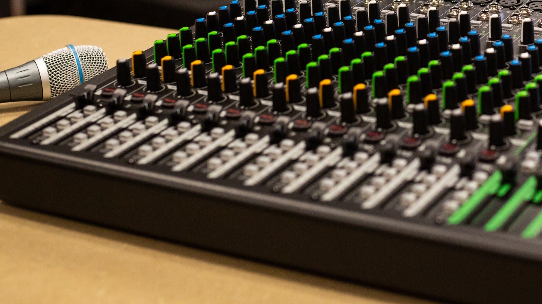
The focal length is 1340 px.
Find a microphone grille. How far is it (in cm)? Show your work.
Pixel: (73, 67)
Edge pixels: (48, 77), (103, 53)
Size in pixels = √((103 − 48)² + (77 − 53)²) = 60 px
Physical size ≈ 6.2 cm
Distance from the camera = focal length × physical size / size in pixels = 1340 × 6.2 / 60 = 138.5 cm
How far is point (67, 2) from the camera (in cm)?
407.8
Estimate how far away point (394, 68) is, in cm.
122.5
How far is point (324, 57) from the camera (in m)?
1.24
